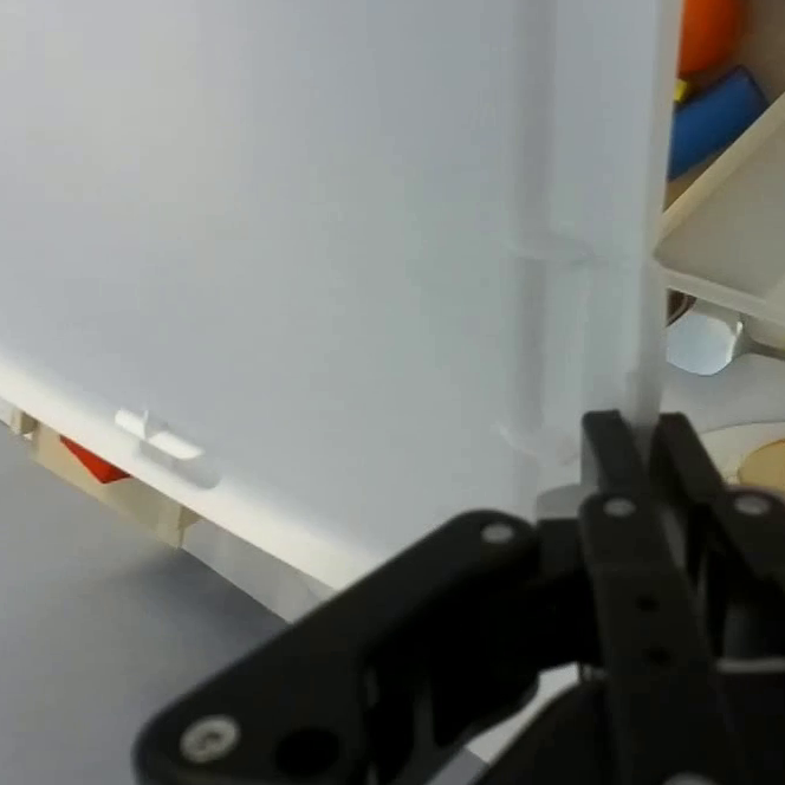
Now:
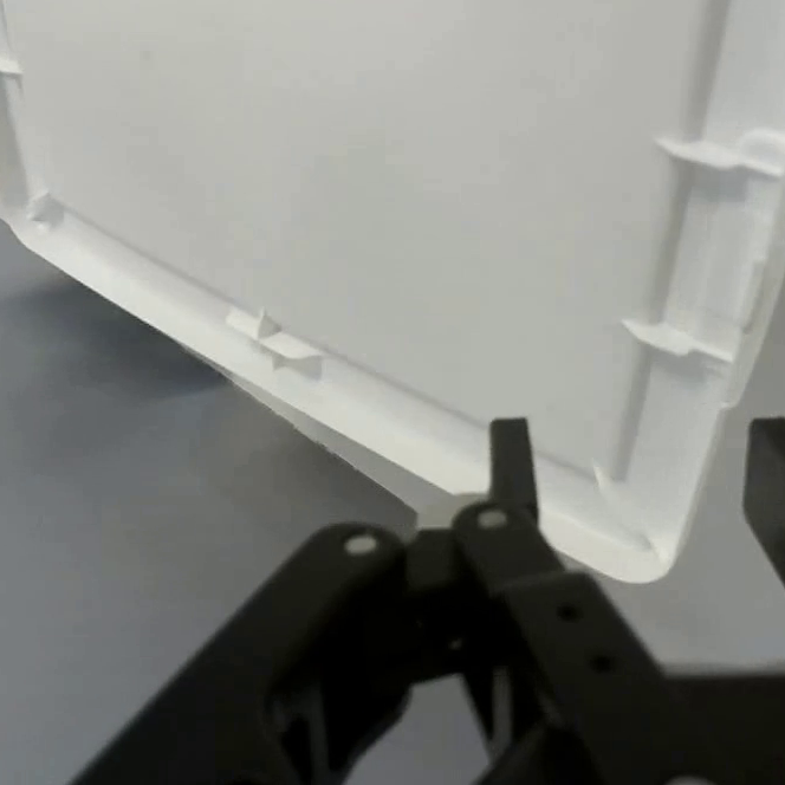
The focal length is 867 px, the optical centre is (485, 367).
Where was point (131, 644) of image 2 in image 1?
out of view
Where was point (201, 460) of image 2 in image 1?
hidden
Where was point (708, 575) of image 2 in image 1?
out of view
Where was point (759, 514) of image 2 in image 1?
on the gripper
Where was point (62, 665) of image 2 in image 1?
out of view
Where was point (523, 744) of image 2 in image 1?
on the gripper
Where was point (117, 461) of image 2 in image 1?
hidden
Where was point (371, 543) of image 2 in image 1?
on the gripper
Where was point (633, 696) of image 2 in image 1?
on the gripper
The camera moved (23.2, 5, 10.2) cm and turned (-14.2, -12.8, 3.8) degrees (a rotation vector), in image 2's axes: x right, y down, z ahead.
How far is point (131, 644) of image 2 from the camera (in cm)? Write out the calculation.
In image 1: out of view, so can't triangulate
Depth by eye ≈ 45.1 cm
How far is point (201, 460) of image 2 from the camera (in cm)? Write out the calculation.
In image 1: hidden, so can't triangulate
Depth by eye ≈ 53.8 cm
